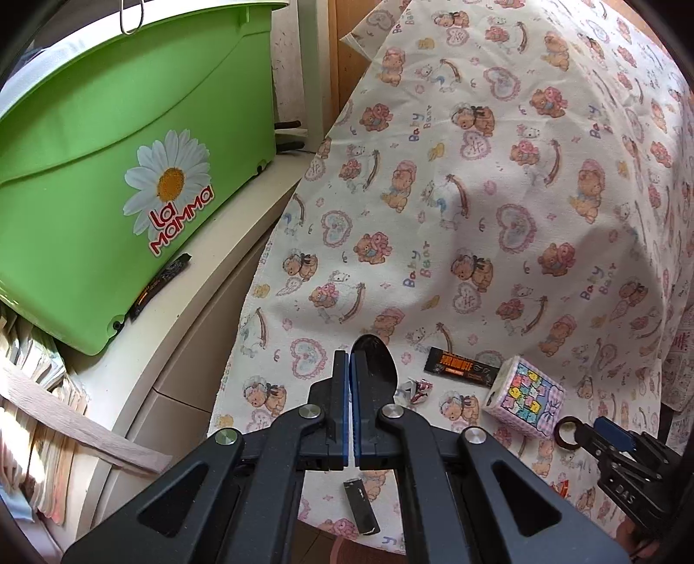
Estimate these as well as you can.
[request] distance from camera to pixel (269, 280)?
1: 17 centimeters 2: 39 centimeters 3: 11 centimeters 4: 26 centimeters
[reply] 4: 26 centimeters
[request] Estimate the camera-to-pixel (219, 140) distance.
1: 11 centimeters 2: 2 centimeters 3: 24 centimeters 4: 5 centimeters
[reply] 3: 24 centimeters
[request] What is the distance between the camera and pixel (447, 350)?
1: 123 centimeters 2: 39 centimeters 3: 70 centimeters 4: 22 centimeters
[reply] 4: 22 centimeters
